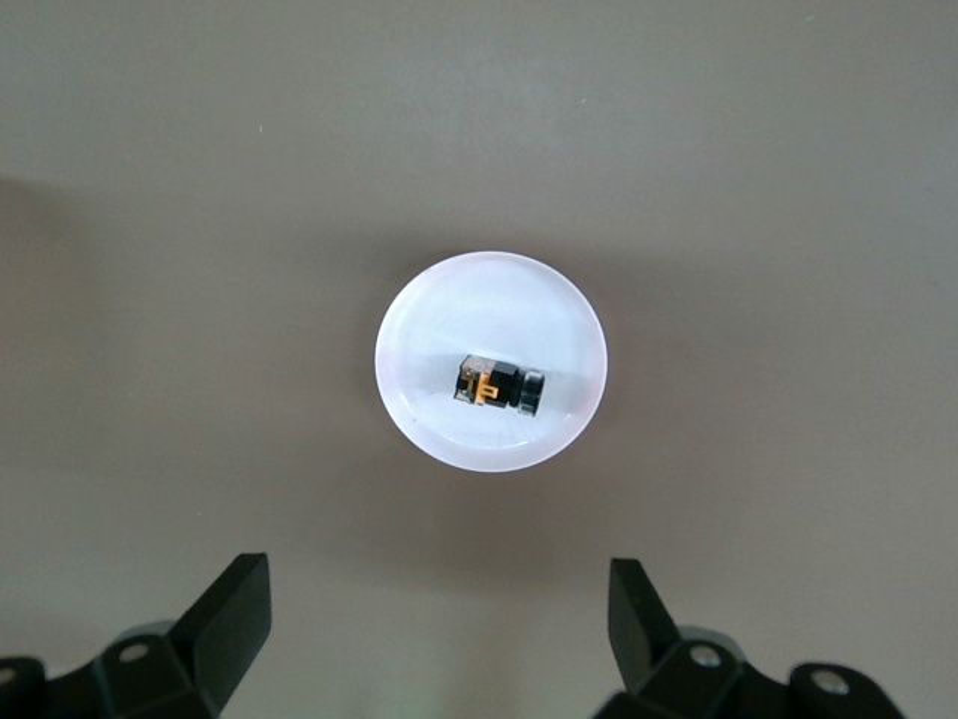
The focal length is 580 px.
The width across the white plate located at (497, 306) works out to 184 mm.
